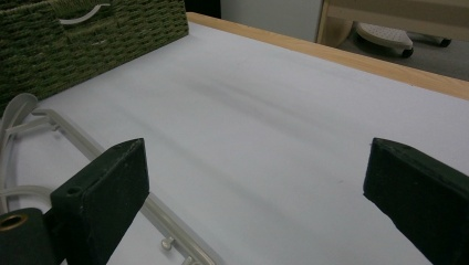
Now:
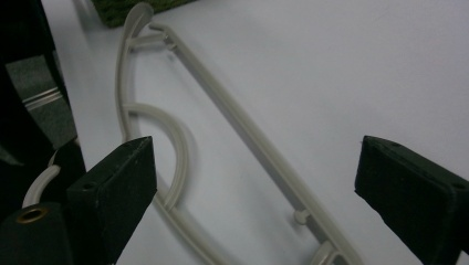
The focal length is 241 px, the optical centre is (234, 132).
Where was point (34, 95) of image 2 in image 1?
out of view
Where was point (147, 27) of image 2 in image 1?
[31, 113]
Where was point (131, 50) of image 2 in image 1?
[13, 137]
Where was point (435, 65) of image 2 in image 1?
[269, 101]
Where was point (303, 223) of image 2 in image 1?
[169, 248]
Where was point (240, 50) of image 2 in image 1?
[121, 118]
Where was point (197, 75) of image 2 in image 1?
[81, 147]
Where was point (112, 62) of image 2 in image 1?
out of view
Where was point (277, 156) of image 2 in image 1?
[151, 199]
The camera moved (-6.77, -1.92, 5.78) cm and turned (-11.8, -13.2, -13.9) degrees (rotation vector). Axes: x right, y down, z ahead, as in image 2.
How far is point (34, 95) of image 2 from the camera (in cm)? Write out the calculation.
In image 1: out of view, so can't triangulate
Depth by eye ≈ 120.1 cm
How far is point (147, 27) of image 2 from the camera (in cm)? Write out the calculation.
In image 1: (31, 113)
Lens distortion: small
Without the rotation = (31, 113) rotated by (11.8, 13.2, 13.9) degrees = (118, 30)
Disparity in x = 118 - 147 = -29 px
Pixels from centre = 118 - 234 = -116 px
Depth = (focal length × move right - pixels from centre × move ahead) / disparity = (241 × (-6.77) - (-116) × 5.78) / (-29) = (-1631.57 - (-670.48)) / (-29) = -961.09 / (-29) = 33.1 cm
